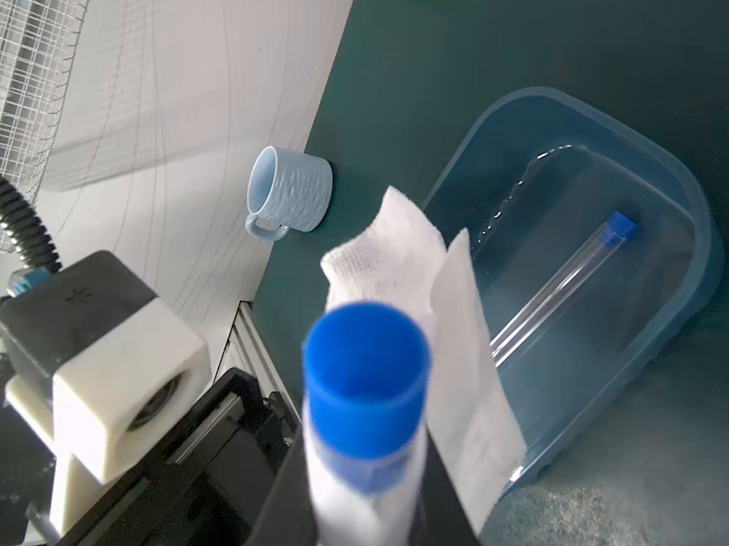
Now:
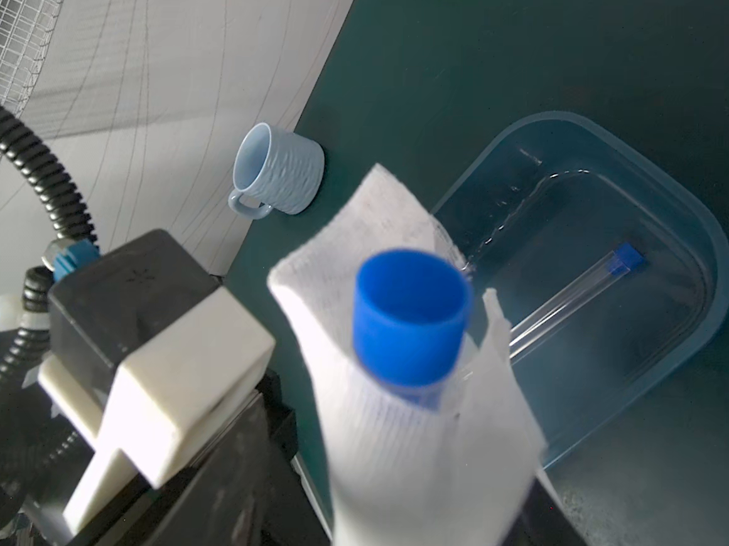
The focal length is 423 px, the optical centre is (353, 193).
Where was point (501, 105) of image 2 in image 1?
[489, 94]
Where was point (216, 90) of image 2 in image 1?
[225, 122]
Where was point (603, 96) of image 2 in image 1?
[585, 68]
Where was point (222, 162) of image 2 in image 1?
[238, 190]
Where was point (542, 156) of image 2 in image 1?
[525, 136]
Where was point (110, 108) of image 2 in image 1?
[129, 151]
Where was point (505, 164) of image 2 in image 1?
[487, 149]
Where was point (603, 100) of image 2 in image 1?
[584, 72]
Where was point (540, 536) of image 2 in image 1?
on the gripper
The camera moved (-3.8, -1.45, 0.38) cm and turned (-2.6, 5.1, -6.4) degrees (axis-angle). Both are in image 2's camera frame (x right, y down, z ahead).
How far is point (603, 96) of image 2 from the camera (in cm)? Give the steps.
Same point in image 1: (585, 68)
Lens distortion: small, but non-square pixels can throw off triangulation
Estimated depth ≈ 32.9 cm
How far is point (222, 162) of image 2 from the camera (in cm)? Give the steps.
Same point in image 1: (238, 190)
Lens distortion: small
With the camera's turn undone = (238, 190) rotated by (2.6, -5.1, 6.4) degrees = (198, 155)
Parallax in x = 198 − 222 = -24 px
Pixels from centre = 198 − 353 = -155 px
Depth = (focal length × move right − pixels from centre × move ahead) / parallax = (423 × (-3.8) − (-155) × 0.38) / (-24) = (-1607.4 − (-58.9)) / (-24) = -1548.5 / (-24) = 64.5 cm
